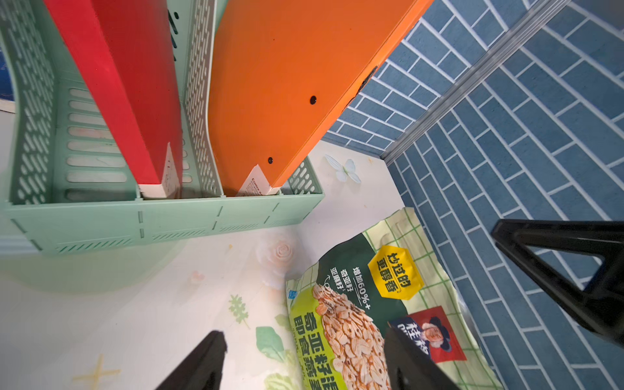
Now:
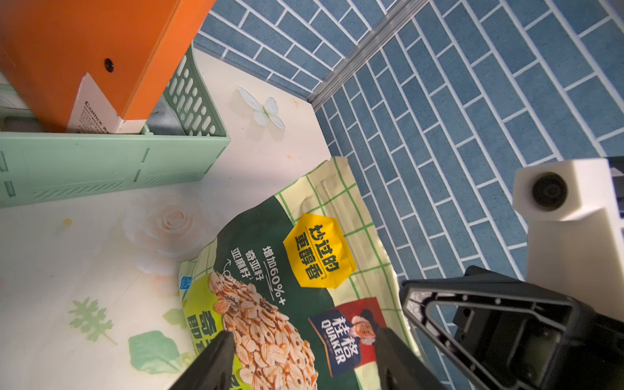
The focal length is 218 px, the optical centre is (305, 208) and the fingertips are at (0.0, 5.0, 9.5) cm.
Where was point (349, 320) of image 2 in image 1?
[420, 325]
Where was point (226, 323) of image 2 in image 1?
[324, 322]
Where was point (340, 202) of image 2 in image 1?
[410, 237]
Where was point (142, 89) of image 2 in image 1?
[286, 172]
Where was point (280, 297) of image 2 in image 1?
[366, 304]
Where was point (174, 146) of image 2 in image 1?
[291, 201]
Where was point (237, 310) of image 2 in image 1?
[333, 313]
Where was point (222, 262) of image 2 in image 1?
[323, 277]
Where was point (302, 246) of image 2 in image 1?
[382, 267]
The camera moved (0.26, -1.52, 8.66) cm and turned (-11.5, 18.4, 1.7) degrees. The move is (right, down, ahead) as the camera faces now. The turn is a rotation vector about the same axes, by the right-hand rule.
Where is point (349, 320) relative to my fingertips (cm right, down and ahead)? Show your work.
Same point in image 1: (420, 325)
Lens distortion: small
Without the rotation = (420, 325) rotated by (11.5, -18.4, -1.7) degrees = (338, 263)
Shift in y = 263 − 320 = -57 px
Pixels from centre = 263 − 208 = 55 px
Depth = (focal length × move down − pixels from centre × move ahead) ÷ shift = (218 × (-1.52) − 55 × 8.66) ÷ (-57) = (-331.36 − 476.3) ÷ (-57) = -807.66 ÷ (-57) = 14.2 cm
Right of the camera ≈ 2.9 cm
Down from the camera ≈ 6.8 cm
Offset = (right, down, depth) − fingertips = (2.9, 6.8, 14.2) − (0.0, 5.0, 9.5) = (2.9, 1.8, 4.7) cm
Is that point where the fingertips would close? no
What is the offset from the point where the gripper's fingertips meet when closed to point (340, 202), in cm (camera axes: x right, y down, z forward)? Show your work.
Same point in image 1: (410, 237)
Lens distortion: small
Without the rotation = (410, 237) rotated by (11.5, -18.4, -1.7) degrees = (333, 190)
Shift in y = 190 − 202 = -12 px
Pixels from centre = 190 − 208 = -18 px
Depth = (focal length × move down − pixels from centre × move ahead) ÷ shift = (218 × (-1.52) − (-18) × 8.66) ÷ (-12) = (-331.36 − (-155.88)) ÷ (-12) = -175.48 ÷ (-12) = 14.6 cm
Right of the camera = (x − centre x) × depth ÷ focal length = (340 − 305) × 14.6 ÷ 218 = 2.3 cm
Down from the camera = (y − centre y) × depth ÷ focal length = (202 − 208) × 14.6 ÷ 218 = -0.4 cm
Offset = (right, down, depth) − fingertips = (2.3, -0.4, 14.6) − (0.0, 5.0, 9.5) = (2.3, -5.4, 5.1) cm
Is that point where the fingertips would close? no
